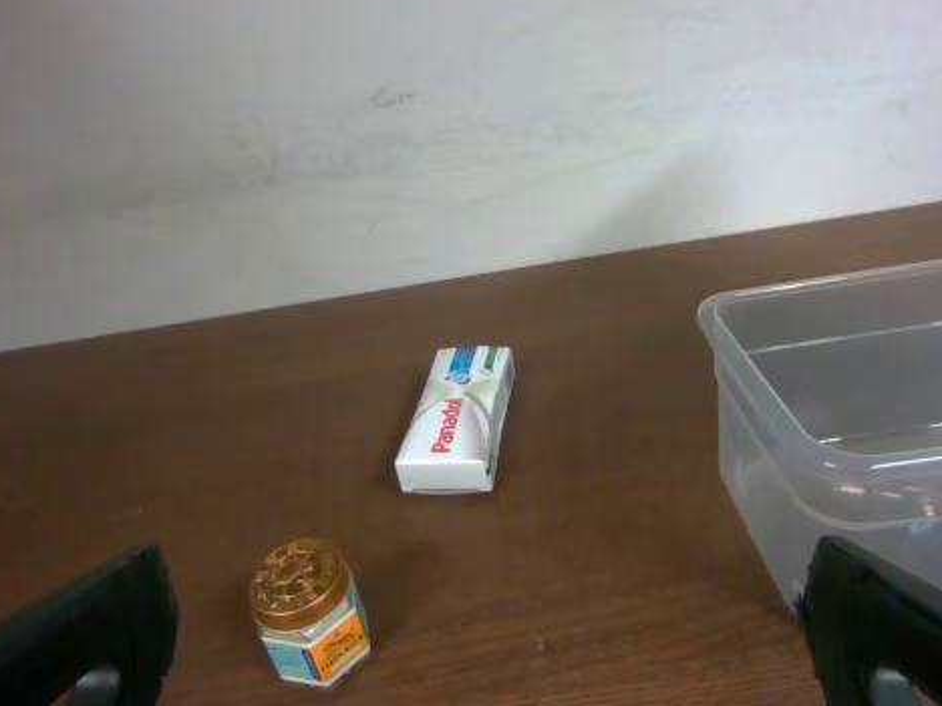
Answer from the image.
Does reaching the jar mean moving the hand left or right?
Options: right | left

left

What's the depth of the jar in this frame?
Options: 0.41 metres | 0.25 metres | 0.66 metres | 1.08 metres

0.25 metres

Tell me whether the container located at (928,381) is left or right of the end effector.
Options: left | right

right

